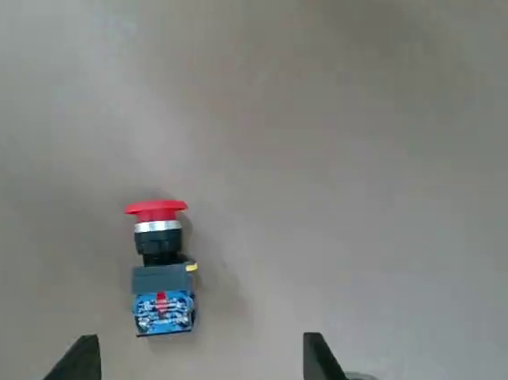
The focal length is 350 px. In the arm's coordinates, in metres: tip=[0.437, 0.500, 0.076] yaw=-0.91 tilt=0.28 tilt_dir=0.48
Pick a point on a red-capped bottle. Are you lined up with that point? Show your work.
Red-capped bottle: at (159, 268)
Spot straight below the gripper: (205, 317)
Offset right in the picture ≈ -0.026 m
Offset up in the picture ≈ 0.032 m
Picture right, in the arm's axes = (cos(yaw), sin(yaw)) = (cos(-0.91), sin(-0.91)) = (0.614, -0.790)
Picture up, in the arm's axes = (-sin(yaw), cos(yaw)) = (0.790, 0.614)
Move = offset right * picture right + offset up * picture up = -0.026 * (0.614, -0.790) + 0.032 * (0.790, 0.614) = (0.009, 0.040) m
Target = tip + move = (0.437, 0.500) + (0.009, 0.040) = (0.446, 0.540) m
Distance to move = sqrt(0.009^2 + 0.040^2) = 0.041 m
Lined up (within 0.02 m)? 0.041 >= 0.02, so no
